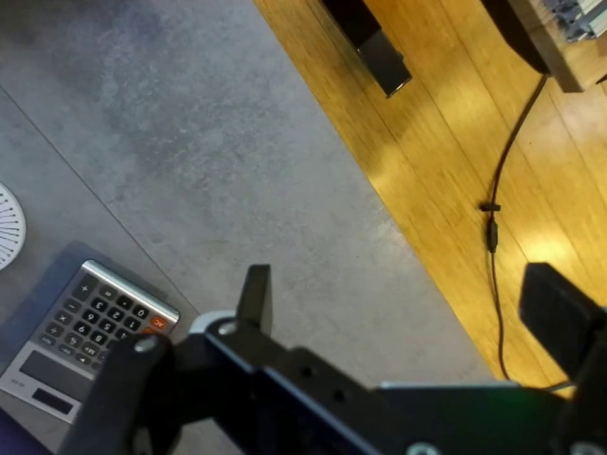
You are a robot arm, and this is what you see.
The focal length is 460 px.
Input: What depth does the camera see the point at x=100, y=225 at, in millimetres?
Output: Roughly 448mm.
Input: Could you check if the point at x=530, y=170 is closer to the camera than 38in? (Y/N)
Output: N.
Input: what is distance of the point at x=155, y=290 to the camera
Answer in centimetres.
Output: Roughly 46.9cm.
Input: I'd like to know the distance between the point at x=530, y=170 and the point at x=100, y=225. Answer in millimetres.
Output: Roughly 1245mm.
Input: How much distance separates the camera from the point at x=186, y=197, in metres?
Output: Roughly 0.453m.
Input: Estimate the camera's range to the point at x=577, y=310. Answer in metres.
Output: Roughly 0.126m.
